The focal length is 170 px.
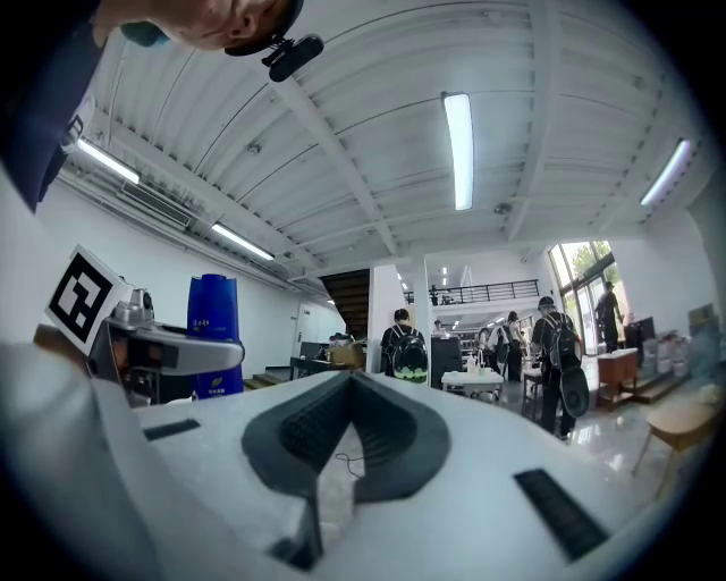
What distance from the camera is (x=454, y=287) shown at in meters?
7.03

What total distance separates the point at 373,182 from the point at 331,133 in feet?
2.28

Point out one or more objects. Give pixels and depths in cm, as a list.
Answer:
- bottle (212, 330): 13.7 cm

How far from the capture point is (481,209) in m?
1.85

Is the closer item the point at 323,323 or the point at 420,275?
the point at 420,275

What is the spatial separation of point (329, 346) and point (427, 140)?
3341mm

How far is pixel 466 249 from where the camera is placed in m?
2.36

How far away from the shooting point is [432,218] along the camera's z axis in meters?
2.18

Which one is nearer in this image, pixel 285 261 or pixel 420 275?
pixel 420 275

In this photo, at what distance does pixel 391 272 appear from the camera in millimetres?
4333

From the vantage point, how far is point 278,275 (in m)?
4.19

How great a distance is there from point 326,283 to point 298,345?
7.088 feet

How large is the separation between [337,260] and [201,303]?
129.81 inches

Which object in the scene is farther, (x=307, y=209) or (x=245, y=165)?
(x=307, y=209)

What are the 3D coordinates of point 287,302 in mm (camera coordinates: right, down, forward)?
(-1881, 345, 4632)

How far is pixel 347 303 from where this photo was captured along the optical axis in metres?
4.38

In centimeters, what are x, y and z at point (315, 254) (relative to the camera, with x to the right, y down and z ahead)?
(-78.4, -71.6, 338.7)

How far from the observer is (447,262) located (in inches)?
229.32
